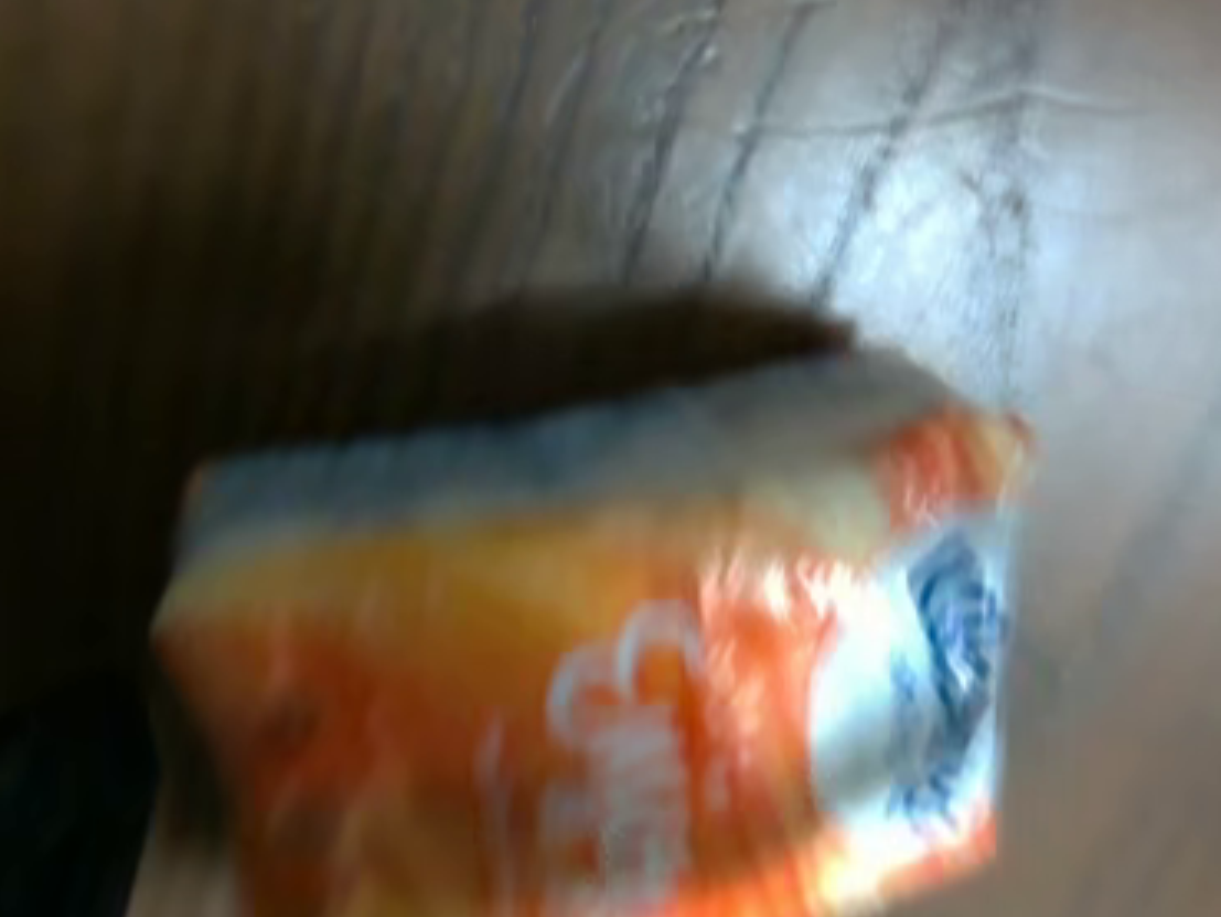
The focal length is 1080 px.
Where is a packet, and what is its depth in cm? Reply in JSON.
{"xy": [580, 650], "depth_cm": 8.0}
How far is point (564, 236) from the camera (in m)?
0.104
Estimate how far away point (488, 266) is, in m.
0.102
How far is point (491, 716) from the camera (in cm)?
8.0
